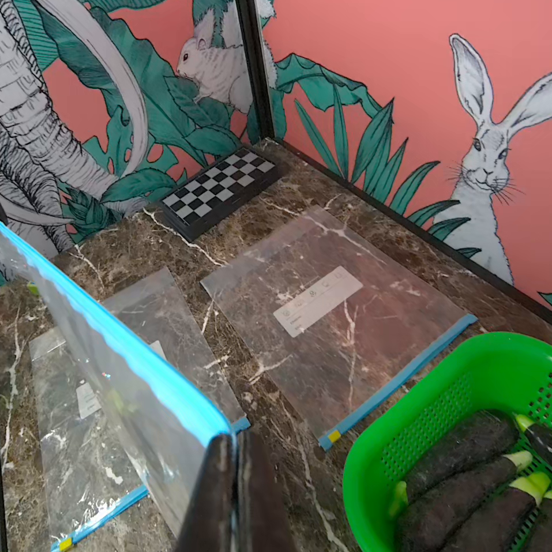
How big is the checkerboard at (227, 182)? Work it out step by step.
Physical span: about 24.0 cm
Edge pixels: (170, 224), (263, 157)
Span in pixels = sqrt((263 - 170)^2 + (224 - 157)^2) = 115 px
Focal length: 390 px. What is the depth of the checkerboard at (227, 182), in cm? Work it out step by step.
Distance from the camera = focal length * physical span / span in pixels = 390 * 24.0 / 115 = 81.4 cm
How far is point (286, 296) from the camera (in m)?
0.62
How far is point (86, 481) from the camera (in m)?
0.49
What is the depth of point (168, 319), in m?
0.64
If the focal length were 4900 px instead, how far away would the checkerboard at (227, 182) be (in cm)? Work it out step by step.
Distance from the camera = focal length * physical span / span in pixels = 4900 * 24.0 / 115 = 1022.6 cm
